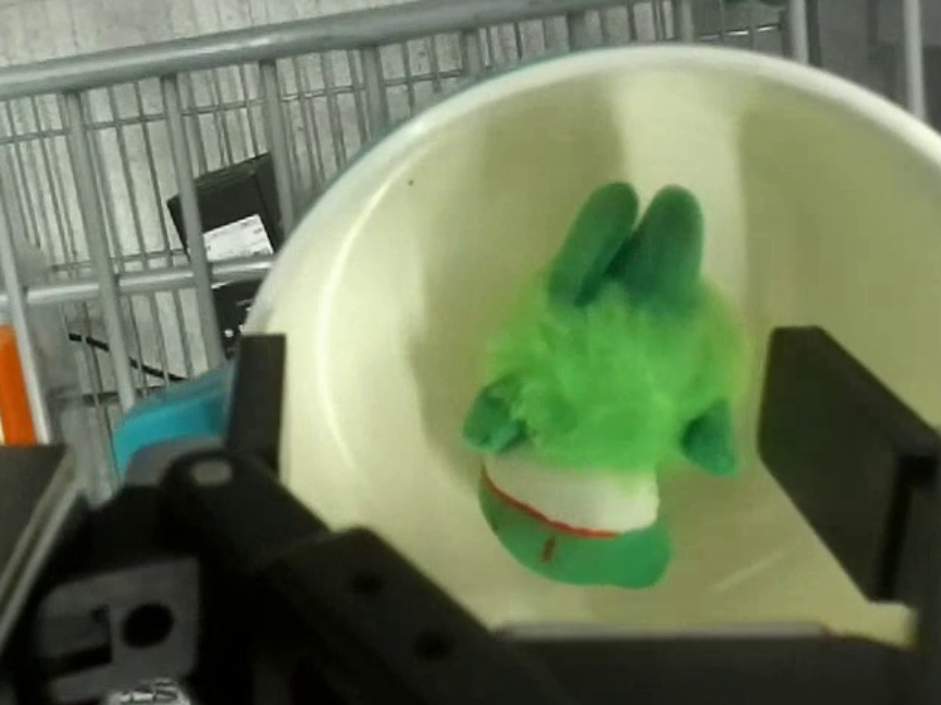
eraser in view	no
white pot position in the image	<879, 182>
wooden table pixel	not found
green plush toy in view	yes
